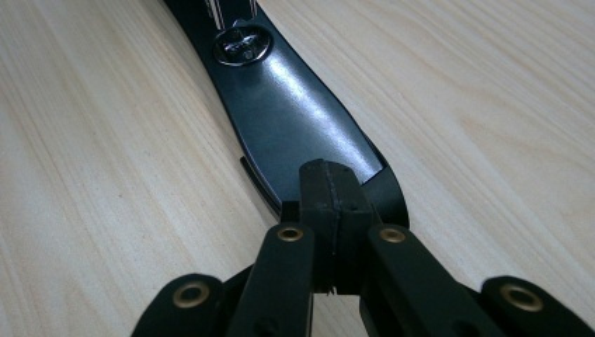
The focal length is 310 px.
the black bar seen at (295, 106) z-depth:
13.1 cm
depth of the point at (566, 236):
12.5 cm
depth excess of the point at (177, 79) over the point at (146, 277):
3.5 cm
